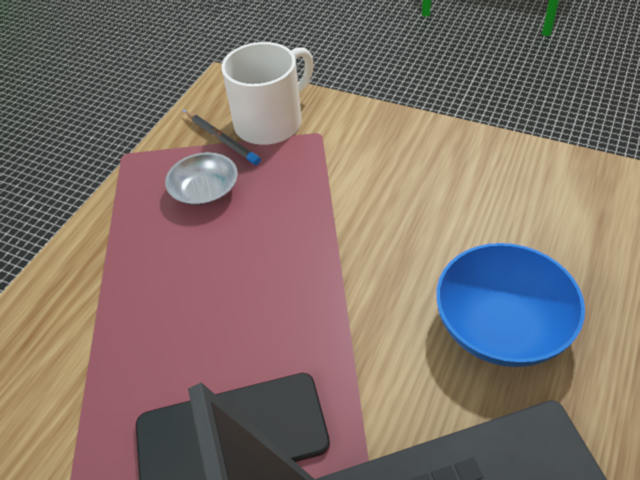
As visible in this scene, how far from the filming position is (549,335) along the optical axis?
0.57 meters

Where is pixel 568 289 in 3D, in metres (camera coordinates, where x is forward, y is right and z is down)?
(0.572, 0.217, 0.043)

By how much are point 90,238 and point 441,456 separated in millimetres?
418

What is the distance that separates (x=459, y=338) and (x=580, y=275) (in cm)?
16.2

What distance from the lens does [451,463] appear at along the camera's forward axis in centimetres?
49.5

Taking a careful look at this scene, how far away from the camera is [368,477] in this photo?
1.616 ft

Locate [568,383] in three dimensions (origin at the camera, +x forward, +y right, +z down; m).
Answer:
(0.548, 0.208, 0.120)

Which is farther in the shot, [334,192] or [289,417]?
[334,192]

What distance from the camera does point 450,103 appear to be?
181.2 cm

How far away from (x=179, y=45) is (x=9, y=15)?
67.5 centimetres

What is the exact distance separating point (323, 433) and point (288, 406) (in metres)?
0.04

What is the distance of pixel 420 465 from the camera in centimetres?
49.6

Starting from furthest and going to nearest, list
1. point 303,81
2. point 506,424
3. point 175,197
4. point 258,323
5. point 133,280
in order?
point 303,81
point 175,197
point 133,280
point 258,323
point 506,424

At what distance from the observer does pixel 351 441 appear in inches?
20.63

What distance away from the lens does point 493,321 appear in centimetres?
58.7

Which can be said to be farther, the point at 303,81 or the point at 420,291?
the point at 303,81

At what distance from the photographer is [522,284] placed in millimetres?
603
